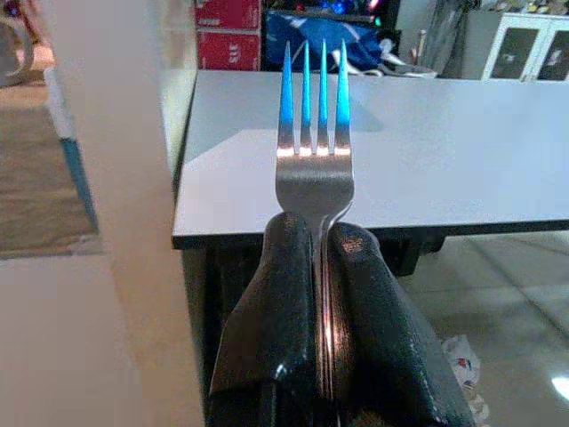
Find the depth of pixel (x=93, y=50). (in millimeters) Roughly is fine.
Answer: about 312 millimeters
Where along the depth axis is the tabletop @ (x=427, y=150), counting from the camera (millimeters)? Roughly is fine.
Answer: about 488 millimeters
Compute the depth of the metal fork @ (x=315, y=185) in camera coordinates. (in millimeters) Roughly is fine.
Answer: about 117 millimeters
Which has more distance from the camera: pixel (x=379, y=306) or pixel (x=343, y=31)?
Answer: pixel (x=343, y=31)
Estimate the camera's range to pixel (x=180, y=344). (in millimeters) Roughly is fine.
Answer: about 540 millimeters
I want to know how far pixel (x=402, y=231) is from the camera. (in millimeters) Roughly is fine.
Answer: about 328 millimeters
